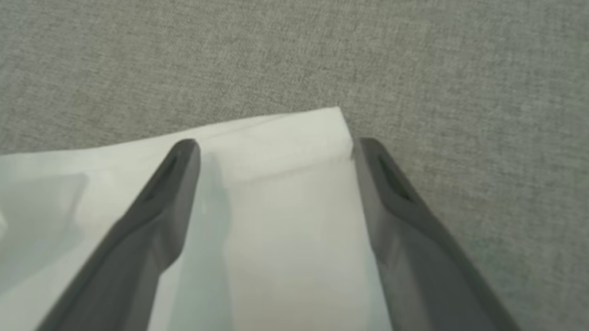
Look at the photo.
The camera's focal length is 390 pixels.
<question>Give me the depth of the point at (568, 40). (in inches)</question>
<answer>4.5 inches</answer>
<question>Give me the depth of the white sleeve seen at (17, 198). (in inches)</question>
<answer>3.9 inches</answer>
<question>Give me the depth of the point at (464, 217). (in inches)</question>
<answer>4.0 inches</answer>
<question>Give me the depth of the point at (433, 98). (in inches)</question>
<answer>4.4 inches</answer>
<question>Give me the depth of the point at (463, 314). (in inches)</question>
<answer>2.6 inches</answer>
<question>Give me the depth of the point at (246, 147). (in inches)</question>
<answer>4.4 inches</answer>
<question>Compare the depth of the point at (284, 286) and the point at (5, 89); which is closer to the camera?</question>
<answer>the point at (284, 286)</answer>
